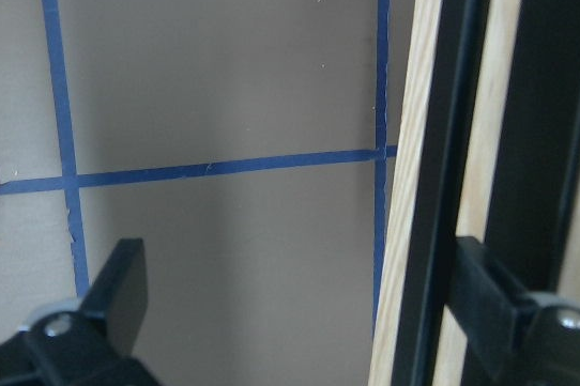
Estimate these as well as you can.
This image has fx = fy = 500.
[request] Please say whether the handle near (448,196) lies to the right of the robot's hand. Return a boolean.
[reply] True
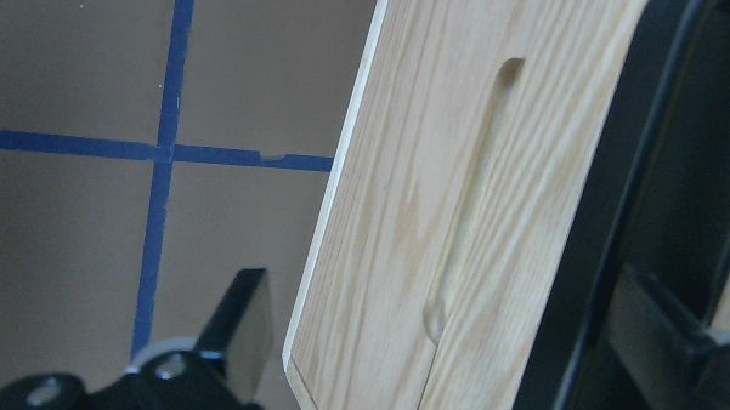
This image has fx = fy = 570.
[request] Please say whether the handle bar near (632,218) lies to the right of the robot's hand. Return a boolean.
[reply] True
